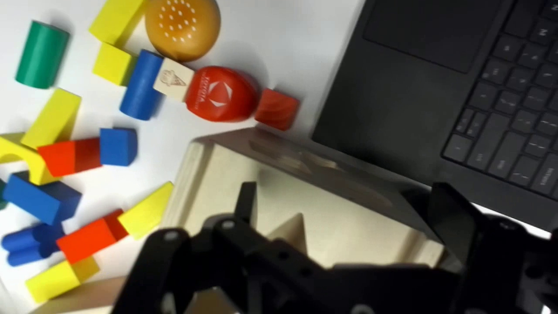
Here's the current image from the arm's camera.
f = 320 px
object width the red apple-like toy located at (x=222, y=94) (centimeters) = 5.7
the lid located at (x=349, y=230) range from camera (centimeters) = 16.4
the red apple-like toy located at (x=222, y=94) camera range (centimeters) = 25.6
